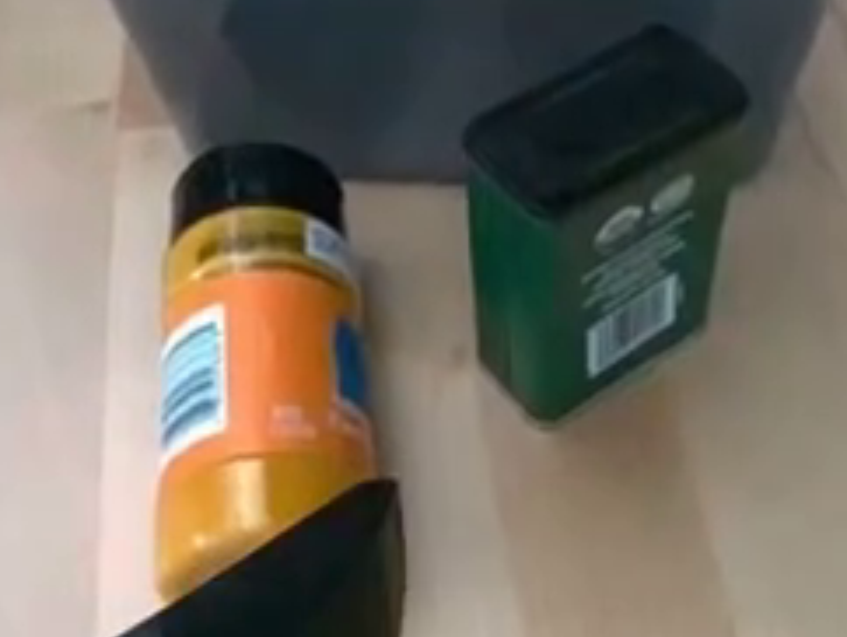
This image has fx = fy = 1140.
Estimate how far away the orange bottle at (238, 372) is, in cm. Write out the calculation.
True span ≈ 4.6 cm
Endpoints: (159, 372), (369, 372)
Span in the image = 369 − 159 = 210 px
Depth = focal length × true span ÷ span in the image = 1140 × 4.6 ÷ 210 = 25.0 cm
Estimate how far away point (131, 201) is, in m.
0.339
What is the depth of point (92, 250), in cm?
32.8
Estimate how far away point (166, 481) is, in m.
0.237
